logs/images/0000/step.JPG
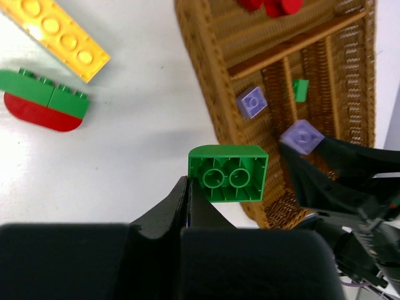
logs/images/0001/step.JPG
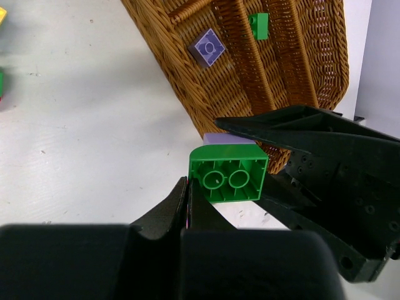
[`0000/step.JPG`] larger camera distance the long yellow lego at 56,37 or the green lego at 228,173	the long yellow lego
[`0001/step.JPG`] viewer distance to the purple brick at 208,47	29.7 cm
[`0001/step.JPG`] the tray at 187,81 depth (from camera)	25.7 cm
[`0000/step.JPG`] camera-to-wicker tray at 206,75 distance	29.1 cm
